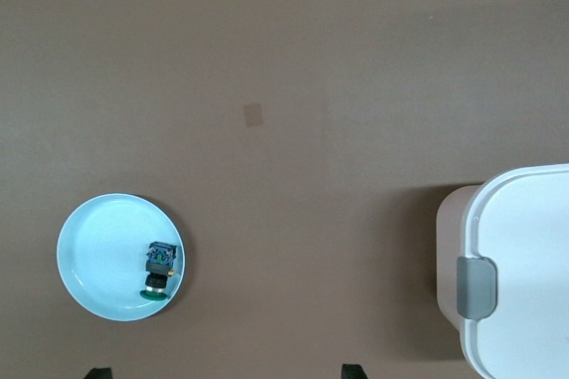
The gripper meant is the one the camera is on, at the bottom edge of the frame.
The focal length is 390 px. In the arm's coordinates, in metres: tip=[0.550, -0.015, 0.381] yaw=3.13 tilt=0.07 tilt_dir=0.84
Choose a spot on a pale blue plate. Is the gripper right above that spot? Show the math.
Pale blue plate: pixel (105, 238)
Going straight down, the gripper lands at: (260, 231)
Error right in the picture ≈ -0.226 m
Error up in the picture ≈ -0.008 m
Picture right, in the arm's axes = (cos(yaw), sin(yaw)) = (cos(3.13), sin(3.13)) = (-1.000, 0.012)
Picture up, in the arm's axes = (-sin(yaw), cos(yaw)) = (-0.012, -1.000)
Move = error right × picture right + error up × picture up = -0.226 × (-1.000, 0.012) + (-0.008) × (-0.012, -1.000) = (0.226, 0.005) m
New position = tip + move = (0.550, -0.015) + (0.226, 0.005) = (0.776, -0.010) m
Length of the move = √(0.226² + 0.005²) = 0.226 m
Lined up (within 0.02 m)? 0.226 ≥ 0.02, so no
